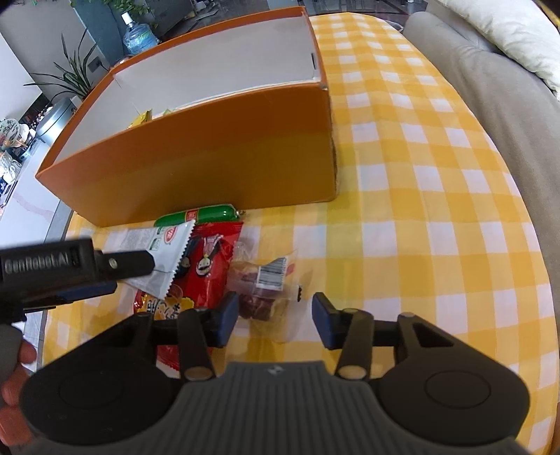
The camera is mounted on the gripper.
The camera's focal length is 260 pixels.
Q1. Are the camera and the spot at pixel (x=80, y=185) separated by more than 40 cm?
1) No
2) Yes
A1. 1

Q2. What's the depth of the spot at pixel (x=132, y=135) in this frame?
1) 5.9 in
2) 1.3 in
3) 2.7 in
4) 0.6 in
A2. 1

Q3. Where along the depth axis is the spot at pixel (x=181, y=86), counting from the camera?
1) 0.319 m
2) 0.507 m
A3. 1

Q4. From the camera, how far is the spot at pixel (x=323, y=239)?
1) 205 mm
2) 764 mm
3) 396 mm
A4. 1

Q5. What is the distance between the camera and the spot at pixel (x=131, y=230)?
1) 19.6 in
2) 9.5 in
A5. 2

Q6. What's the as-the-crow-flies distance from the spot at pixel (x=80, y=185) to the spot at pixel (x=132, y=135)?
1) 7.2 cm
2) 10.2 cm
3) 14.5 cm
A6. 2

